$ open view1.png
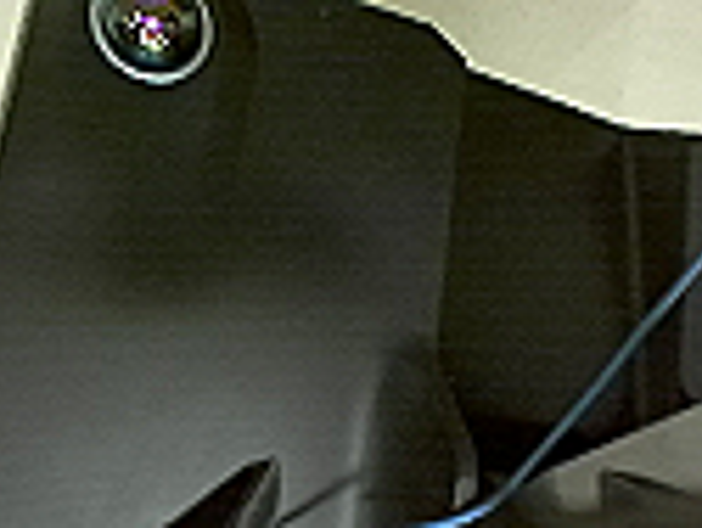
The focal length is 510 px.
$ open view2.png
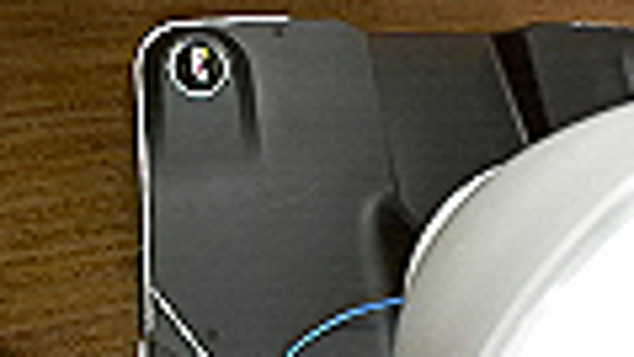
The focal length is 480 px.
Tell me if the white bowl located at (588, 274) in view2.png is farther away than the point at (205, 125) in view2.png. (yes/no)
no
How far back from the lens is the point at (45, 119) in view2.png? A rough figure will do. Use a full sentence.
The scene depth at the point at (45, 119) in view2.png is 0.67 m.
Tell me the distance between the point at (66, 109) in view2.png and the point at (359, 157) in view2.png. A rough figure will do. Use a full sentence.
The real-world distance between the point at (66, 109) in view2.png and the point at (359, 157) in view2.png is approximately 0.46 m.
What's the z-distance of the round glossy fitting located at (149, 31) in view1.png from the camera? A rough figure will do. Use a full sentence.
The depth of the round glossy fitting located at (149, 31) in view1.png is 0.23 m.
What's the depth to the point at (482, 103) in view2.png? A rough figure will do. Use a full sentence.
The camera's distance to the point at (482, 103) in view2.png comes out to 0.56 m.
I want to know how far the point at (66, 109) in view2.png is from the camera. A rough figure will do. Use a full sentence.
From where the picture was taken, the point at (66, 109) in view2.png is about 0.68 m away.
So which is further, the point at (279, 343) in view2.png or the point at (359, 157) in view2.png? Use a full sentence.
Between the point at (279, 343) in view2.png and the point at (359, 157) in view2.png, the one lying at greater depth is the point at (359, 157) in view2.png.
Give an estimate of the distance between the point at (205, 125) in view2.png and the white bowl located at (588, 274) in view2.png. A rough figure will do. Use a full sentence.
The actual distance between the point at (205, 125) in view2.png and the white bowl located at (588, 274) in view2.png is close to 0.35 m.
